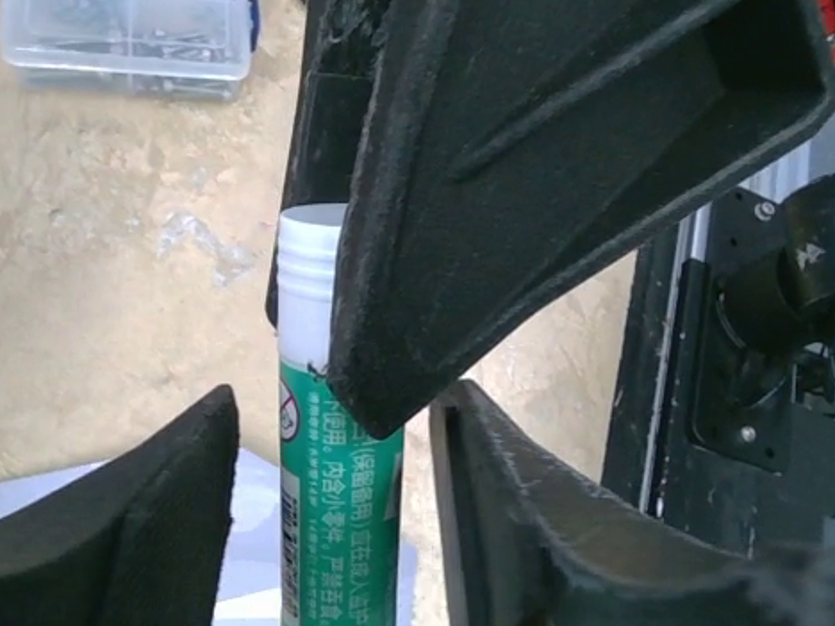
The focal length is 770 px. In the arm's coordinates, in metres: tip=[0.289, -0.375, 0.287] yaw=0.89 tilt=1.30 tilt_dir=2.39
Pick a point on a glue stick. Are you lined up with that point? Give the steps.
Glue stick: at (341, 466)
Spot straight below the gripper: (347, 392)
Error right in the picture ≈ -0.007 m
Error up in the picture ≈ -0.021 m
Picture right, in the arm's axes = (cos(yaw), sin(yaw)) = (cos(0.89), sin(0.89)) = (0.629, 0.777)
Picture up, in the arm's axes = (-sin(yaw), cos(yaw)) = (-0.777, 0.629)
Move = error right × picture right + error up × picture up = -0.007 × (0.629, 0.777) + (-0.021) × (-0.777, 0.629) = (0.012, -0.019) m
Goal = tip + move = (0.289, -0.375) + (0.012, -0.019) = (0.301, -0.394) m
Distance to move = √(0.012² + (-0.019)²) = 0.022 m
Lined up (within 0.02 m)? 0.022 ≥ 0.02, so no
